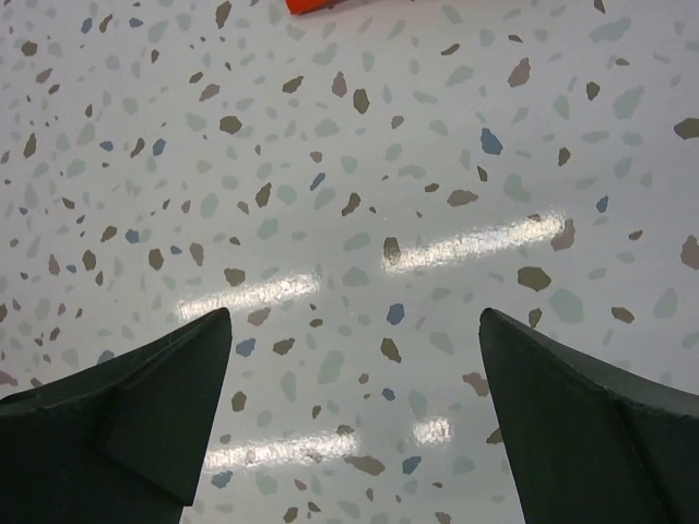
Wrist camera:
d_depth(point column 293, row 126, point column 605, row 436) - 27 centimetres
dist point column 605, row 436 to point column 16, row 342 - 48 centimetres
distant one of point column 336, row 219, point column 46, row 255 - point column 46, row 255
